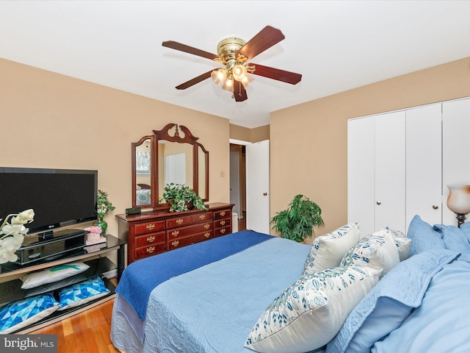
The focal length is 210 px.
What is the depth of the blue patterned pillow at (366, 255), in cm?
103.8
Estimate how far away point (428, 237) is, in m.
1.37
